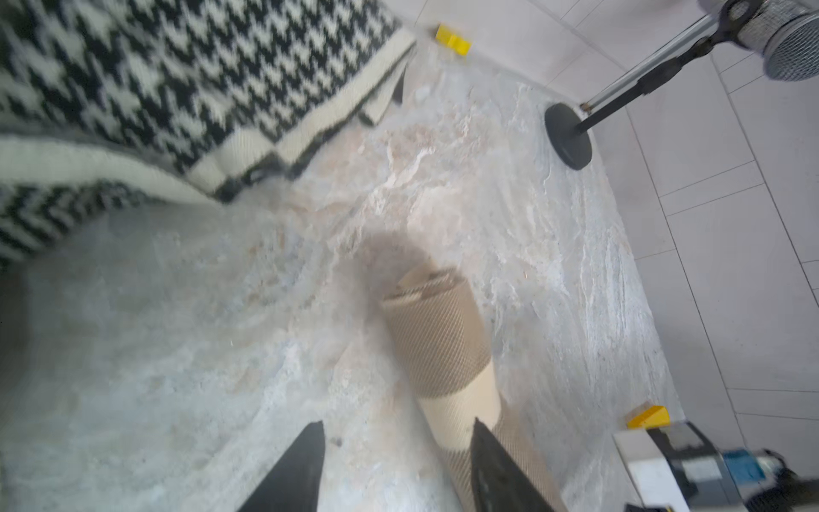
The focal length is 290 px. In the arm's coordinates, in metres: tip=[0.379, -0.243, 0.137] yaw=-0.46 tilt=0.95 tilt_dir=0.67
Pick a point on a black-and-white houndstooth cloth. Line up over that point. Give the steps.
Black-and-white houndstooth cloth: at (163, 100)
Where the gripper would land: (309, 403)
Offset right in the picture ≈ -0.104 m
Offset up in the picture ≈ 0.144 m
Picture right, in the arm's axes = (cos(yaw), sin(yaw)) = (cos(-0.46), sin(-0.46)) = (0.896, -0.444)
Picture up, in the arm's axes = (-sin(yaw), cos(yaw)) = (0.444, 0.896)
Move = offset right × picture right + offset up × picture up = -0.104 × (0.896, -0.444) + 0.144 × (0.444, 0.896) = (-0.029, 0.175) m
Target = tip + move = (0.379, -0.243) + (-0.029, 0.175) = (0.350, -0.068) m
Distance to move = √((-0.029)² + 0.175²) = 0.177 m
Lined up before the move (within 0.02 m)? 0.177 ≥ 0.02, so no
